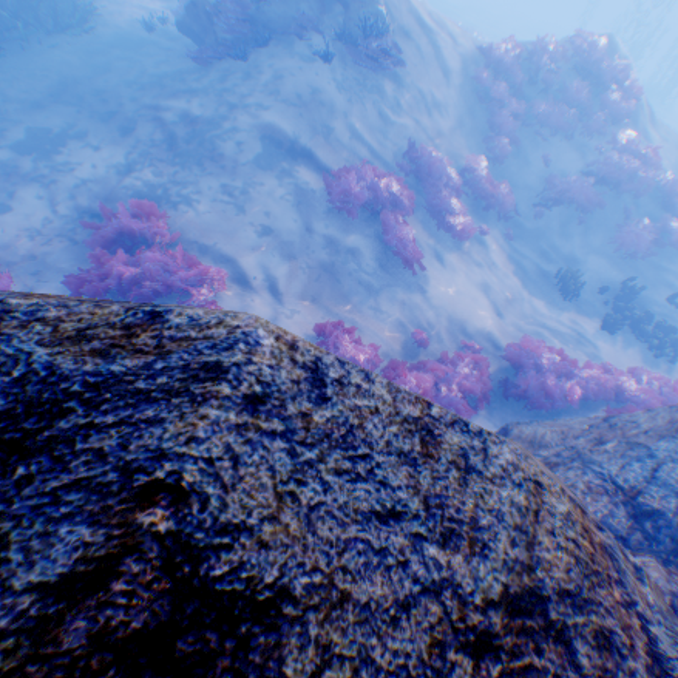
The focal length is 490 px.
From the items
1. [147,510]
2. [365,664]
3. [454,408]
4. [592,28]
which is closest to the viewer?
[147,510]

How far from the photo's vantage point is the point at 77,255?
992 centimetres

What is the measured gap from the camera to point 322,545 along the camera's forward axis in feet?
4.35

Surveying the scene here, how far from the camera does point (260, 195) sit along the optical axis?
36.5 ft

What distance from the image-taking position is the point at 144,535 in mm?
1125

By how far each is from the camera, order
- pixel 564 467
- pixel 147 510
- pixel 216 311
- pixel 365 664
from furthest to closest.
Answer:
pixel 564 467
pixel 216 311
pixel 365 664
pixel 147 510

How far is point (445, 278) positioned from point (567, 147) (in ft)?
27.8

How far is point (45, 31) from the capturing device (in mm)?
14422

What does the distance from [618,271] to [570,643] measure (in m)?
16.0

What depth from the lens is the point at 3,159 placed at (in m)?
11.4

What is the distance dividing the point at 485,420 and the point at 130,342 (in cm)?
883

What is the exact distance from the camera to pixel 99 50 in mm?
14198

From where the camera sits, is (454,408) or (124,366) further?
(454,408)

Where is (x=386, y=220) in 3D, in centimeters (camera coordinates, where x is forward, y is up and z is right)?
(1113, 277, 113)

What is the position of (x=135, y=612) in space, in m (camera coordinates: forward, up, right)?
(1.06, -0.54, -0.40)

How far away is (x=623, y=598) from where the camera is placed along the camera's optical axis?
2311mm

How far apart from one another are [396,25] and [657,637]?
15.9m

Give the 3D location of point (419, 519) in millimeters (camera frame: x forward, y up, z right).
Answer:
(1530, -538, 248)

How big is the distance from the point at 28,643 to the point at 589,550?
204cm

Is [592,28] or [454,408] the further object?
[592,28]

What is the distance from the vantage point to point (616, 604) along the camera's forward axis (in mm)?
2184

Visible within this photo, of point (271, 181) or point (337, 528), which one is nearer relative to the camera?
point (337, 528)

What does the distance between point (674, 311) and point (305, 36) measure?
541 inches
